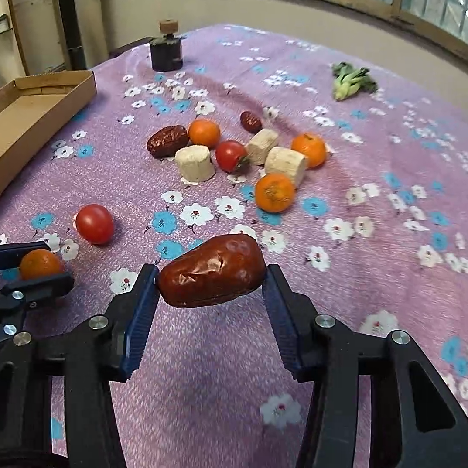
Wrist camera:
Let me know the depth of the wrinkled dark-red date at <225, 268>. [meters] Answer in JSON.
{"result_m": 0.101}
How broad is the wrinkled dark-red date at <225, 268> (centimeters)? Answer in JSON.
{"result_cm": 2.6}
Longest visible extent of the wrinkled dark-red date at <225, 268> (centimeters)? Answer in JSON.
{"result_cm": 4.5}
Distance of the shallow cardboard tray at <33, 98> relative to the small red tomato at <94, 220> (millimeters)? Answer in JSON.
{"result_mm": 343}
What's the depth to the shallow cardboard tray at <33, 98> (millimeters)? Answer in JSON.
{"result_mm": 367}
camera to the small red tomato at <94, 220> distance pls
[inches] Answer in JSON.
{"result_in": 7.3}
